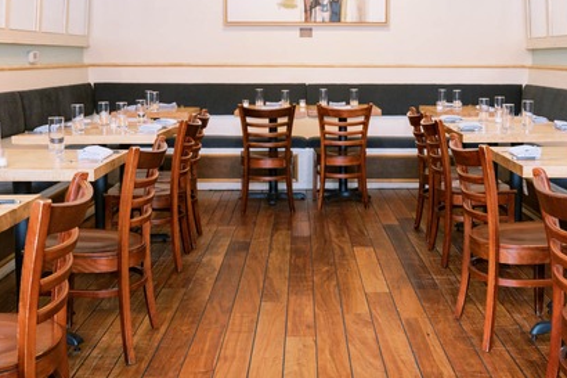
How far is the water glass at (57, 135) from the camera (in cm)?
344.5
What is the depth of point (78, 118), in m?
4.54
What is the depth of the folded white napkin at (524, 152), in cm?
349.6
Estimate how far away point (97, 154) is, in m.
3.46
